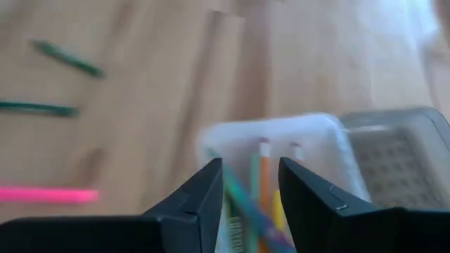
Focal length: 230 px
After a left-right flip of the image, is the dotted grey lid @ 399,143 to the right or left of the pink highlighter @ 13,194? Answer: left
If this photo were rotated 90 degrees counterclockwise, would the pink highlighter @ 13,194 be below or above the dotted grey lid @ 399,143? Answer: below
